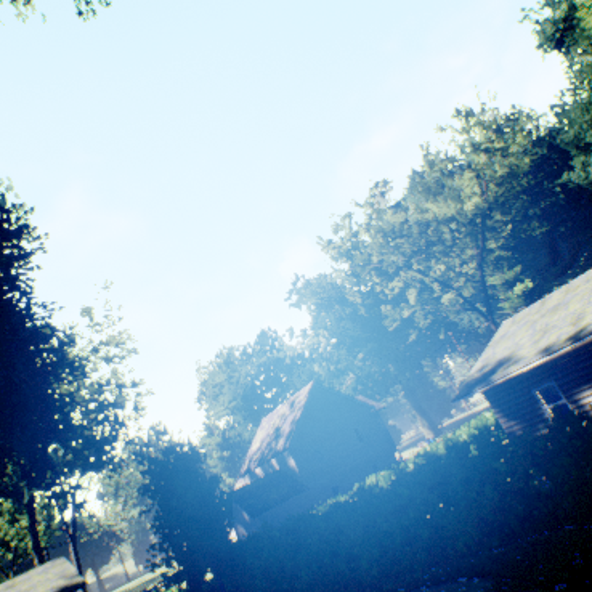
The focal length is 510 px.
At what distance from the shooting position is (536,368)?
787 inches

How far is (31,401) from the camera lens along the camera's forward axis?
24136 mm

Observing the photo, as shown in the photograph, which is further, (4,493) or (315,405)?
(315,405)

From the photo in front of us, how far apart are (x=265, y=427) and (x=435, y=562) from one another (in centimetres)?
4044

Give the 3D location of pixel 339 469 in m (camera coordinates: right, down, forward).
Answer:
(3.71, 15.11, 44.64)

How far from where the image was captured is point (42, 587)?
29017 millimetres

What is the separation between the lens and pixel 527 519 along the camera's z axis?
35.7ft

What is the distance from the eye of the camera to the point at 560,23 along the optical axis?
56.4 m

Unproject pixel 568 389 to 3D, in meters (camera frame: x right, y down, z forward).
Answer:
(9.92, 3.43, 19.18)

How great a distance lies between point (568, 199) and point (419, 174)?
66.0 feet

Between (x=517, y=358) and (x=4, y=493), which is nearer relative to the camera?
(x=517, y=358)

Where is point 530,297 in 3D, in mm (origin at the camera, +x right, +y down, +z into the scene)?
(27703, 292, 62290)

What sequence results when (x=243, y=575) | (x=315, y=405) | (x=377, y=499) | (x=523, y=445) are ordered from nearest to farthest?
(x=523, y=445), (x=377, y=499), (x=243, y=575), (x=315, y=405)

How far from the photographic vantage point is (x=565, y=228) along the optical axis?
7520cm

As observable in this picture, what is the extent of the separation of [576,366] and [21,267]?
76.6 feet

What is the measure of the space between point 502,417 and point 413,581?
16.5m

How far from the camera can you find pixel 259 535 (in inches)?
901

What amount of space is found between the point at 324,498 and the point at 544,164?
157ft

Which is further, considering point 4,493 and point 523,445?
point 4,493

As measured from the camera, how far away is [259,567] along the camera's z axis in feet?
65.7

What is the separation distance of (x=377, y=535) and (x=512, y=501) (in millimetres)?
4451

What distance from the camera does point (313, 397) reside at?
47194 millimetres

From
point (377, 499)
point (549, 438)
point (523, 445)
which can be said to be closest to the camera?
point (549, 438)
